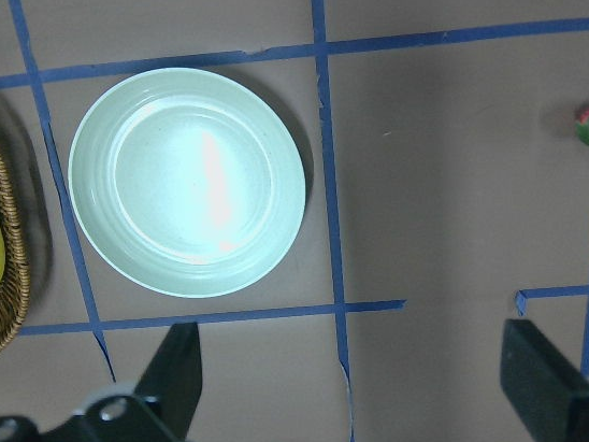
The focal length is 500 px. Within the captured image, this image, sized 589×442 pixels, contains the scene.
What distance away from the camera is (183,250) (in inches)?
18.13

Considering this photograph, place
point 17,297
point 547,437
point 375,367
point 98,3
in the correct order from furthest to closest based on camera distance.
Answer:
point 375,367, point 17,297, point 98,3, point 547,437

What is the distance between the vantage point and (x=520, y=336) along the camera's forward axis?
13.0cm

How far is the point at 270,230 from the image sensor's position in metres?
0.443

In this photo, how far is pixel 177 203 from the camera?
44.7 cm

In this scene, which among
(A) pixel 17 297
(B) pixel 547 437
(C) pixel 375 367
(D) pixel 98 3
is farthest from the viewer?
(C) pixel 375 367

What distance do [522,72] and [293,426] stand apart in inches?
16.02

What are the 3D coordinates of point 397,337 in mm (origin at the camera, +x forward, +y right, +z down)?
(490, 100, 113)

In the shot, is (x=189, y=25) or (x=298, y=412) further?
(x=298, y=412)

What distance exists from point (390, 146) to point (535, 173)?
0.129 metres

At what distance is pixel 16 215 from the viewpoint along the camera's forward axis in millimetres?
425

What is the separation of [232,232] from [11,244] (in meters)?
0.187

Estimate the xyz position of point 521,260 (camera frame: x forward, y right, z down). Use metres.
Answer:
(0.457, 0.210, 0.037)

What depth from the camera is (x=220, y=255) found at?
459mm

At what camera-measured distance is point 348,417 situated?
1.725 ft

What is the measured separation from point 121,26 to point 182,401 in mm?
358

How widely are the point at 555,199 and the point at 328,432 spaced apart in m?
0.326

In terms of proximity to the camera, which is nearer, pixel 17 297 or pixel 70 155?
pixel 70 155

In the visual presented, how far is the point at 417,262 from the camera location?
0.462 metres

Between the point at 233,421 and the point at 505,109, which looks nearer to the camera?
the point at 505,109

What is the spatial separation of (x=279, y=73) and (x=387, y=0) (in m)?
0.101

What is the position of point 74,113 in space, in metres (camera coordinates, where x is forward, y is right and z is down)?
(0.428, -0.185, -0.091)

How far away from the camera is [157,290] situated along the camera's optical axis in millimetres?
456
